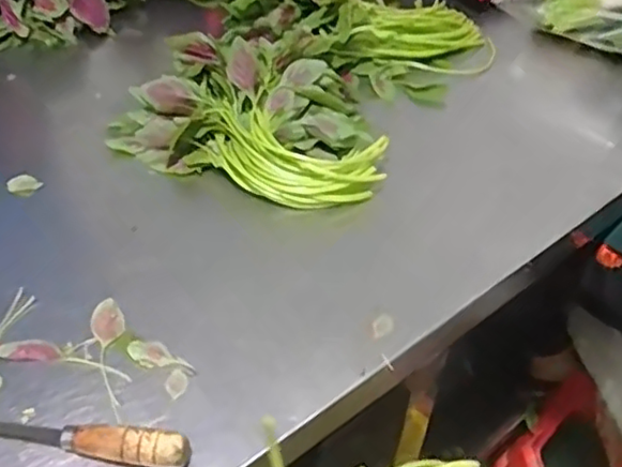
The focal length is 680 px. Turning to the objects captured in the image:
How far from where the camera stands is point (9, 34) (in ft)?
2.972

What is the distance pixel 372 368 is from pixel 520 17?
65.8cm

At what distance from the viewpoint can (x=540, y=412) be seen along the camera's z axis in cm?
118.4

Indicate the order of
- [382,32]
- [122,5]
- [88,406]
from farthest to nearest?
[122,5]
[382,32]
[88,406]

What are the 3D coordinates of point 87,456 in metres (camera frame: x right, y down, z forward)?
(-0.165, 0.165, 0.487)

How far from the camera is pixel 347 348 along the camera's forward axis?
1.888 ft

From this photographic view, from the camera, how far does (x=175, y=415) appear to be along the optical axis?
20.71 inches

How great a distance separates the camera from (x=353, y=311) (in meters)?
0.605

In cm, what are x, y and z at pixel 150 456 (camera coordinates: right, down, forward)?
(-11.6, 16.2, 48.1)

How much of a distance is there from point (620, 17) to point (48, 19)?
0.759m

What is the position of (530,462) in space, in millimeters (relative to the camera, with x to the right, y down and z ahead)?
(361, 378, 1131)

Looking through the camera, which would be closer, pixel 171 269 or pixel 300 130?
pixel 171 269

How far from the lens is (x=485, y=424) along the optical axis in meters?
1.165

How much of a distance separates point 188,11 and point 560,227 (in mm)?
679

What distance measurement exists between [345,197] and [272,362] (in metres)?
0.213

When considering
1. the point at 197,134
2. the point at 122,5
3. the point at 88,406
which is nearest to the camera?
the point at 88,406

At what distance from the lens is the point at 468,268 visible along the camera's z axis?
65.7cm

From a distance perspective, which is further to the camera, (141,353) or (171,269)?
(171,269)

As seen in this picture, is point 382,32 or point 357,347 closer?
point 357,347

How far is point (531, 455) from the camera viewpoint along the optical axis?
45.19 inches

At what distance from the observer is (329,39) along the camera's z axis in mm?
854

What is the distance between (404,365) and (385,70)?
438 millimetres

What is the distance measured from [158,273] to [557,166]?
0.471m
